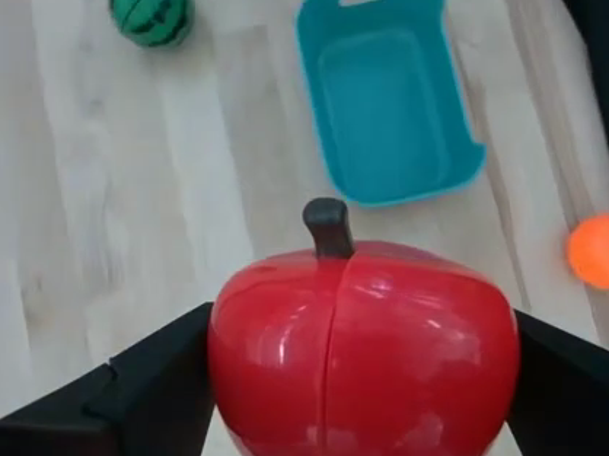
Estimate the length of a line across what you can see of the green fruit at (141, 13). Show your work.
Actual size: about 5.6 cm
Opposite edges: (111, 13), (191, 13)
Size in the image = 191 - 111 = 80 px
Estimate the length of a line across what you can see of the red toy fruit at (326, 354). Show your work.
Actual size: about 5.1 cm
Opposite edges: (218, 297), (489, 442)
Size in the image = sqrt((489 - 218)^2 + (442 - 297)^2) = 307 px
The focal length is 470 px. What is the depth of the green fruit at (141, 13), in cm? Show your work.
Depth = focal length * actual size / size in the image = 470 * 5.6 / 80 = 32.9 cm
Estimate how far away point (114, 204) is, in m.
0.37
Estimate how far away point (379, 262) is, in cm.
8.0
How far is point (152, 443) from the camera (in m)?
0.07
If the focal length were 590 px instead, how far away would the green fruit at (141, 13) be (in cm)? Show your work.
Depth = focal length * actual size / size in the image = 590 * 5.6 / 80 = 41.3 cm
